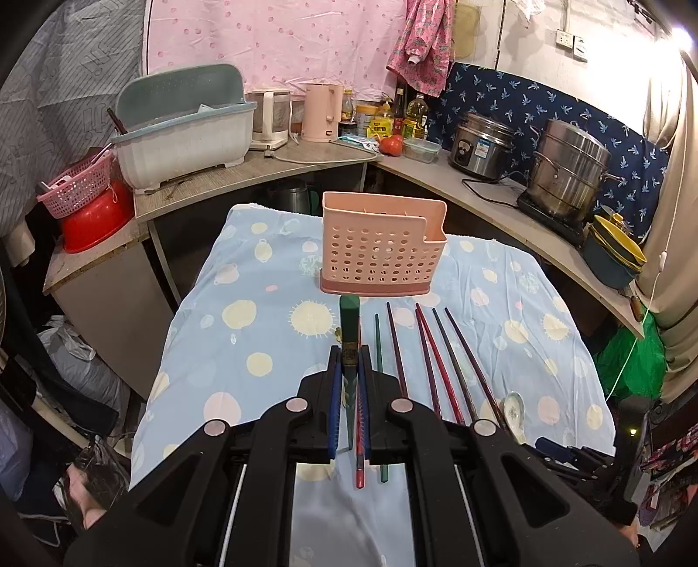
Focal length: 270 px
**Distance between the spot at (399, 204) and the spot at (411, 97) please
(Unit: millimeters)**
That's roughly 1092 millimeters.

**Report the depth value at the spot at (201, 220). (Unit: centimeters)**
90.0 centimeters or so.

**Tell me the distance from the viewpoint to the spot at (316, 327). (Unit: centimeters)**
36.9 centimeters, roughly.

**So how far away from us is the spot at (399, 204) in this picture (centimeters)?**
Estimated at 39.1 centimeters.

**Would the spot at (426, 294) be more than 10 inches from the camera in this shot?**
Yes

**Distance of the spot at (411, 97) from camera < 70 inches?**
Yes

